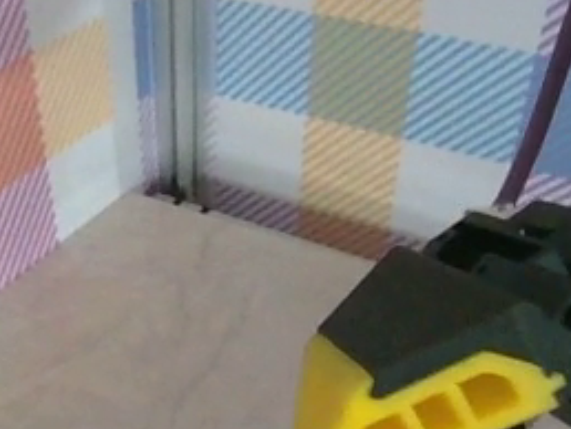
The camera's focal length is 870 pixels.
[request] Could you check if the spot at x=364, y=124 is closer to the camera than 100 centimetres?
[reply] Yes
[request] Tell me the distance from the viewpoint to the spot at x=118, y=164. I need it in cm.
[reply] Approximately 77.4 centimetres
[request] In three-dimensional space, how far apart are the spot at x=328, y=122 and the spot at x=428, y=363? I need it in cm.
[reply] Approximately 59.6 centimetres
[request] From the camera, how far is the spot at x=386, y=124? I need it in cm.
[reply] Approximately 74.5 centimetres
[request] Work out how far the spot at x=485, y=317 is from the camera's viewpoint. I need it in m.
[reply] Approximately 0.182 metres
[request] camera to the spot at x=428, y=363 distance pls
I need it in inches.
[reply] Approximately 7.2 inches
